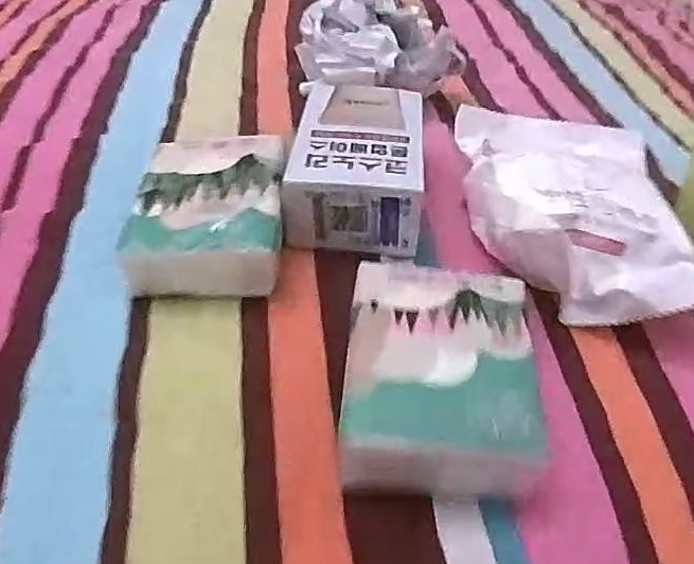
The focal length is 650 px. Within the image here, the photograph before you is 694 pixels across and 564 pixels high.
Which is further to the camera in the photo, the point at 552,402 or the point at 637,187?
the point at 637,187

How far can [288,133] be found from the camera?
29.6cm

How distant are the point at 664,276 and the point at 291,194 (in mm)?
125

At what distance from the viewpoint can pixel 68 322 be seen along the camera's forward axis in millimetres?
200

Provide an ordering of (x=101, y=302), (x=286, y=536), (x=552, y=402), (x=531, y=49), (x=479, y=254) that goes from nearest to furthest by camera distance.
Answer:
(x=286, y=536) < (x=552, y=402) < (x=101, y=302) < (x=479, y=254) < (x=531, y=49)

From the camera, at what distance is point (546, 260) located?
203mm

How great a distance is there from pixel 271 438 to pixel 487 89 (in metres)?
0.255

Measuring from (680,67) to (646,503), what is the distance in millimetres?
403

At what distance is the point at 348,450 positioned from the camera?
0.484ft

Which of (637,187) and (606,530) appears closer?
(606,530)

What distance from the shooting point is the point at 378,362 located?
0.163m

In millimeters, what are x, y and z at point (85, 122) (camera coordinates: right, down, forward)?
(-131, -87, 310)

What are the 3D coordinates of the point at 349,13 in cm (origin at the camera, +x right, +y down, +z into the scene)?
(0.2, -13.2, 29.9)

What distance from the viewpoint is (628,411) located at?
0.181m

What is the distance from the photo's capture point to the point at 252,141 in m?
0.241

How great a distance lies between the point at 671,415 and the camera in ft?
0.595

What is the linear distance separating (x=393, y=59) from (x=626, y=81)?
0.621 feet

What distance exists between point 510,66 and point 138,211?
0.863ft

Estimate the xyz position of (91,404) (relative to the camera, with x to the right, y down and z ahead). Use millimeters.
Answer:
(-74, 33, 175)

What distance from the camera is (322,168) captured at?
0.219 meters

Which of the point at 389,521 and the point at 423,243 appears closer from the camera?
the point at 389,521

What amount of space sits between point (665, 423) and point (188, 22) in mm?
386

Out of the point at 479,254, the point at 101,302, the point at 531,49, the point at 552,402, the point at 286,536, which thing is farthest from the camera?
the point at 531,49
